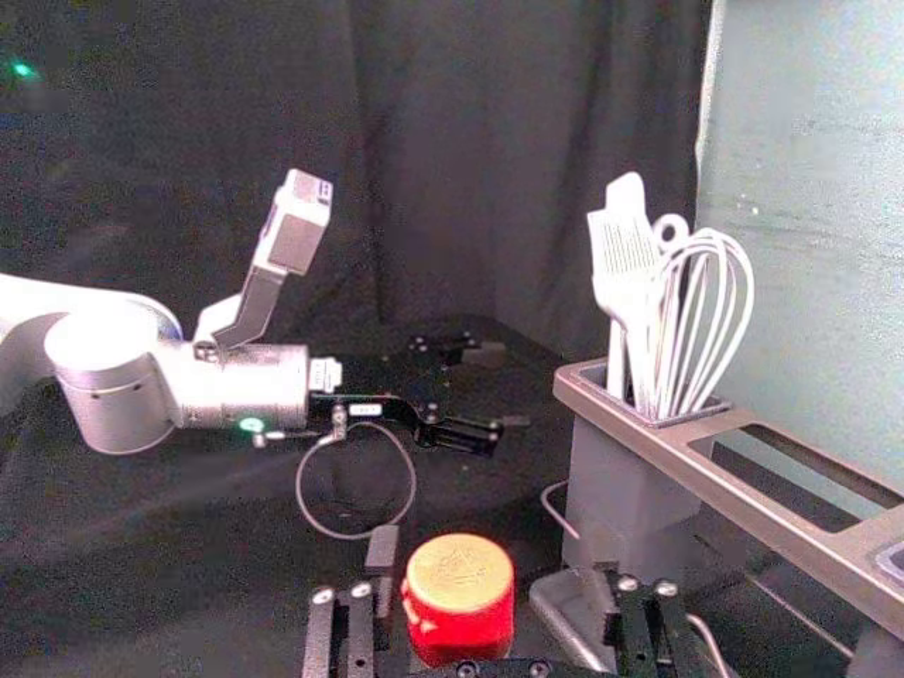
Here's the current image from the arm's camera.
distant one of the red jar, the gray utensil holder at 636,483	the gray utensil holder
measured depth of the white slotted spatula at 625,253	26.2 cm
